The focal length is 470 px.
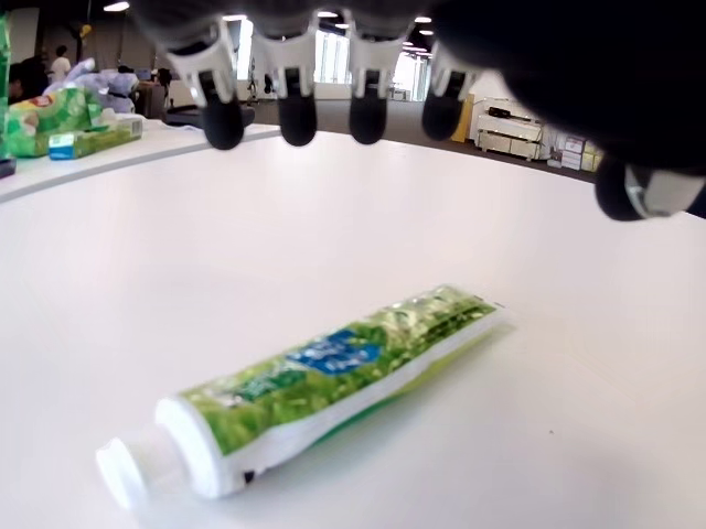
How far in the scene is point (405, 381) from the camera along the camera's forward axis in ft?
0.46

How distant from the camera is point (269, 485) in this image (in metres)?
0.11

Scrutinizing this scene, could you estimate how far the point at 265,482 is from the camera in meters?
0.11

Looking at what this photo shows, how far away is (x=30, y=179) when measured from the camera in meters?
0.38

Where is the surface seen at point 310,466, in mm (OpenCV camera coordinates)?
(-12, 57, 122)

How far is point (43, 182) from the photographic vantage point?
36.8 cm

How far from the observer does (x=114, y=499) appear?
3.74 inches

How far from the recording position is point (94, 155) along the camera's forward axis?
1.639 feet

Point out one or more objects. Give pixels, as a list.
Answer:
- tube [332, 368]

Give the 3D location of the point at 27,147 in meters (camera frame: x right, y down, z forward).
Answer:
(-0.449, -0.166, 0.484)

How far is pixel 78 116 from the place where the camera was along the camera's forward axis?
1.842 feet
